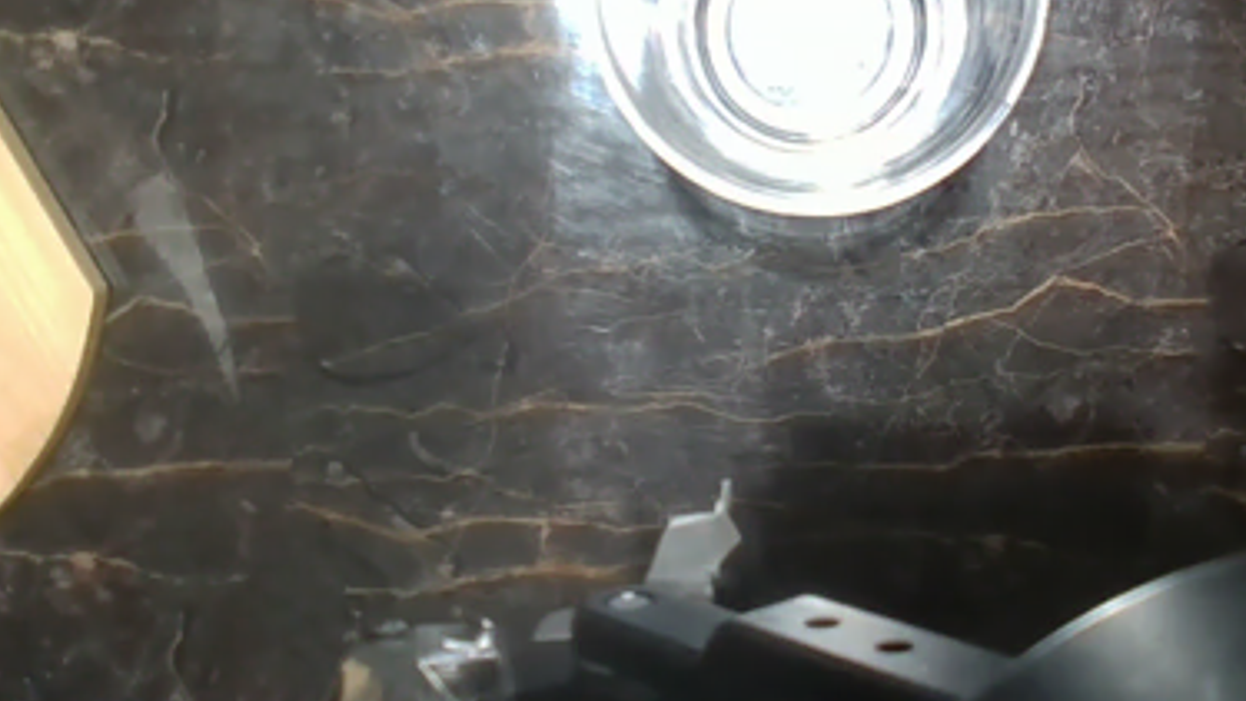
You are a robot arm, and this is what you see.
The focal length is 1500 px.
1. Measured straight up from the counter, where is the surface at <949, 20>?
It's 0.0 inches up.
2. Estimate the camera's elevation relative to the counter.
The camera is at 16.7 inches.
